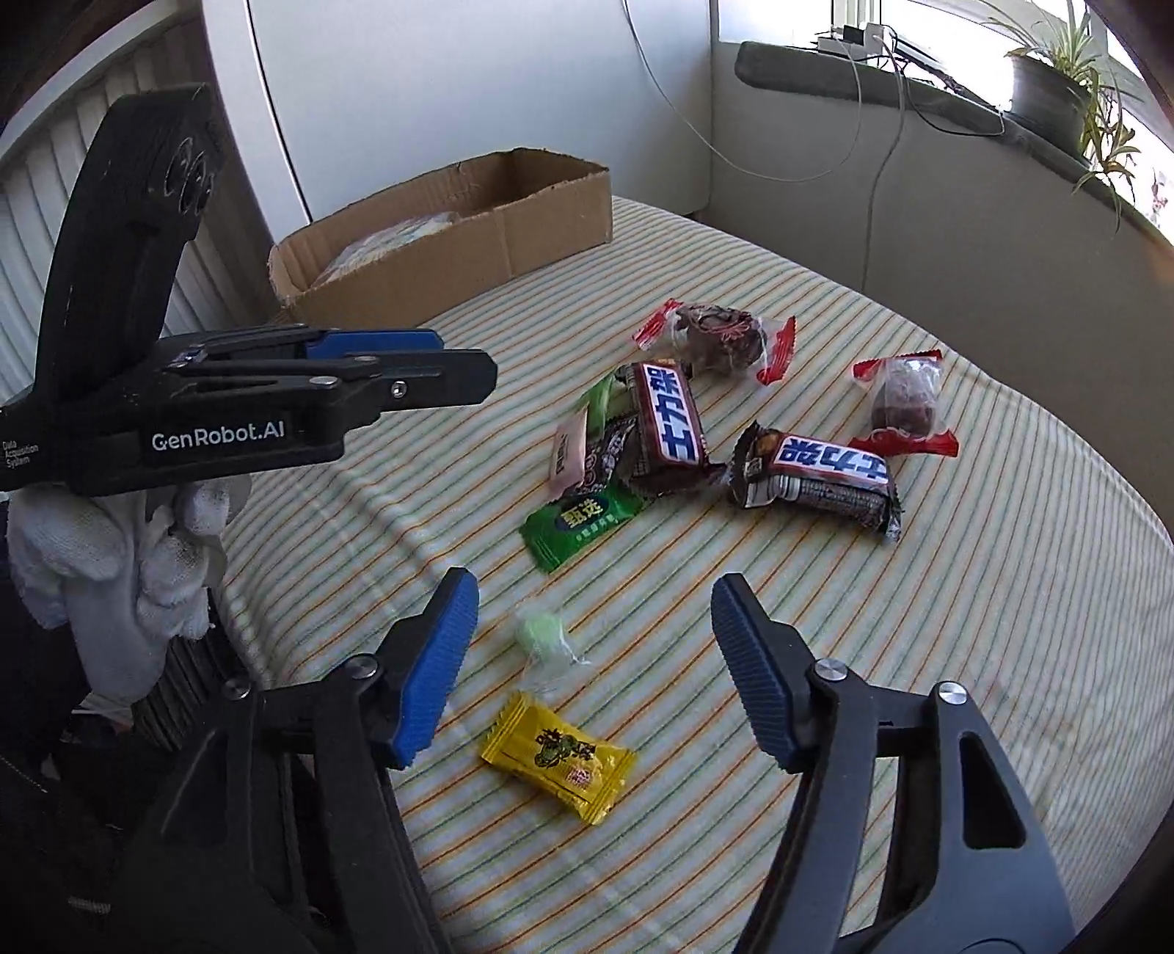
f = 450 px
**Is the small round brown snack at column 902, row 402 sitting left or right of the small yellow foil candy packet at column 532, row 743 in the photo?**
Right

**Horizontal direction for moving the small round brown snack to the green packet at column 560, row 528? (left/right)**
Left

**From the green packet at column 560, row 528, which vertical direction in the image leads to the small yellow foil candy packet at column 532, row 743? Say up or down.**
Down

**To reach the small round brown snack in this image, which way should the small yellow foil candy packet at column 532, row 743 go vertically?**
Up

